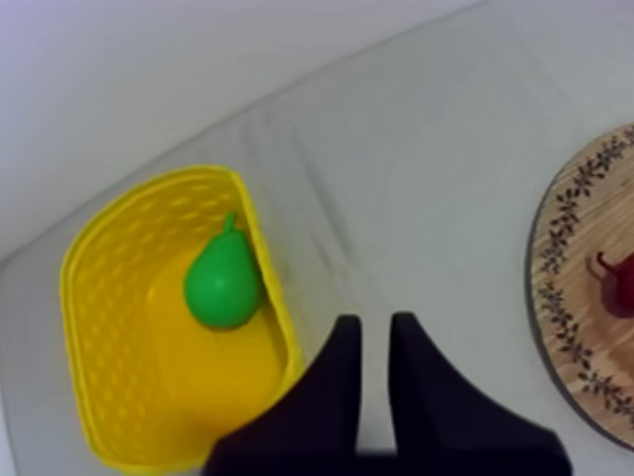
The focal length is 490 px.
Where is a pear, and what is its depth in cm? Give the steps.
Position in the image: (222, 284)
Edge pixels: (199, 255), (262, 301)
Apparent span = sqrt((262 - 199)^2 + (301 - 255)^2) = 78 px
Physical span: about 6.6 cm
Distance from the camera = focal length * physical span / apparent span = 490 * 6.6 / 78 = 41.5 cm
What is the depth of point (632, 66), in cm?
46.7
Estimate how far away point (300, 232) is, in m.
0.473
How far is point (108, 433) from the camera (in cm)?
33.2
